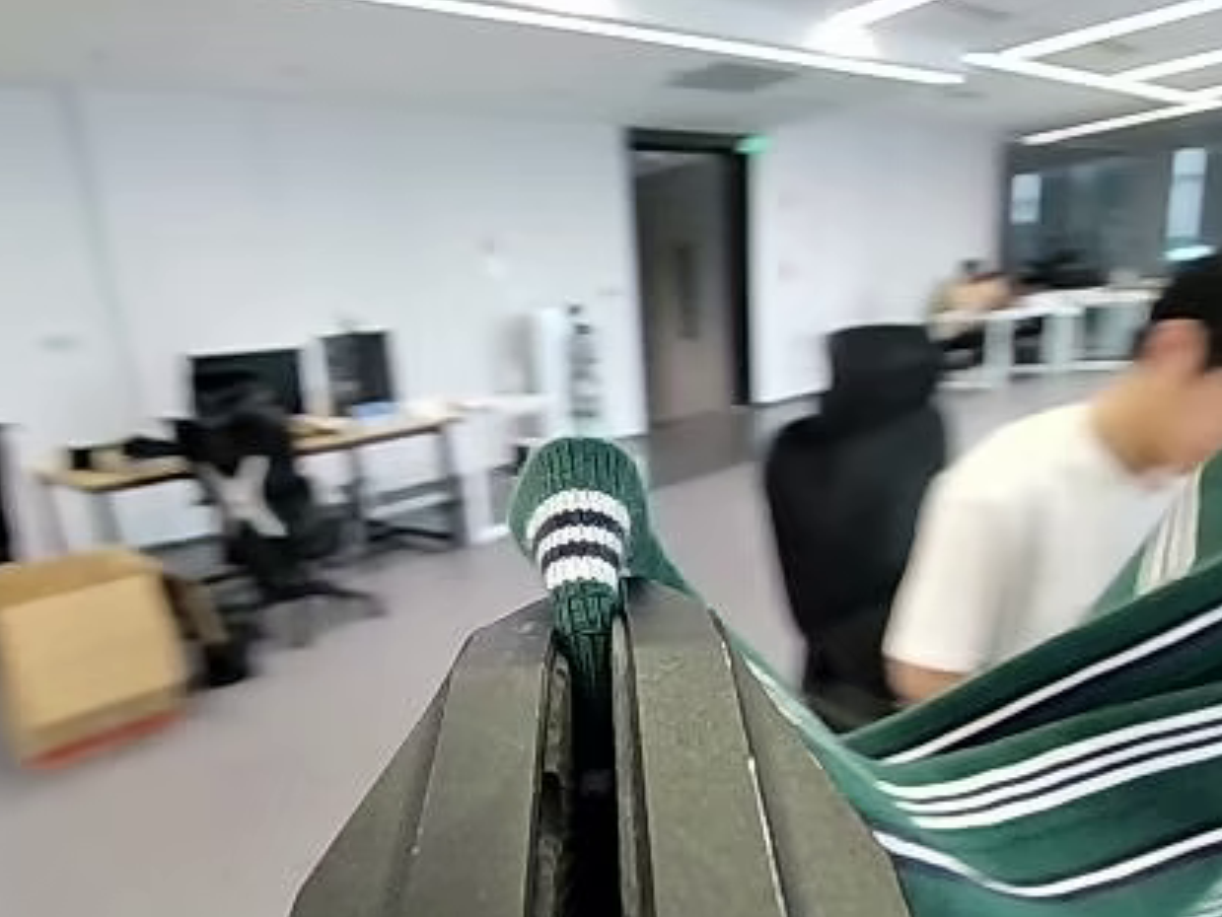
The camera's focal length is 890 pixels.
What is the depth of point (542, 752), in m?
0.070
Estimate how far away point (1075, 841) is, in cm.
12.3
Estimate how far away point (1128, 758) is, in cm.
12.8
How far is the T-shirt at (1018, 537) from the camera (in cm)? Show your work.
Real span ≈ 30.9 cm
Endpoints: (920, 664), (1096, 437)
Span in pixels = √((1096 - 920)² + (664 - 437)²) = 287 px
Depth = focal length · real span / span in pixels = 890 · 30.9 / 287 = 95.8 cm
